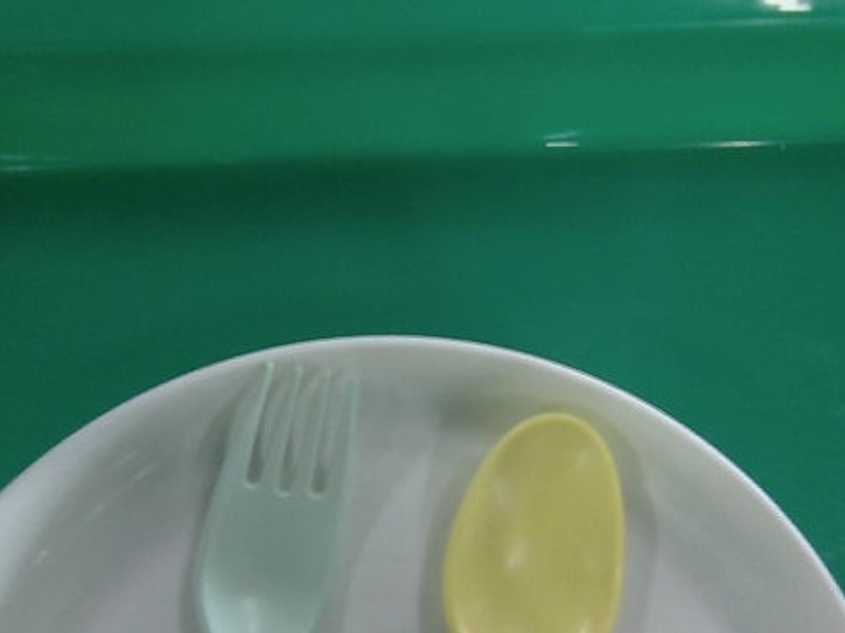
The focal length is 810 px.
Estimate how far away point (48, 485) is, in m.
0.142
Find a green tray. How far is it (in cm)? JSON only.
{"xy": [688, 183], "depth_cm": 17.0}
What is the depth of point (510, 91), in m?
0.152
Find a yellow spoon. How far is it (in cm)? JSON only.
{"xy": [536, 541], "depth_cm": 15.2}
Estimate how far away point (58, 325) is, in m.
0.161
